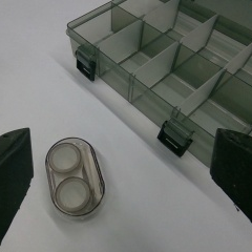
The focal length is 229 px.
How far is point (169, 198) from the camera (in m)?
0.180
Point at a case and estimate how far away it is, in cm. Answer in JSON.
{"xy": [75, 175], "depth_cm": 17.6}
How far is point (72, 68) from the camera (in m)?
0.260
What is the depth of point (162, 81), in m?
0.245
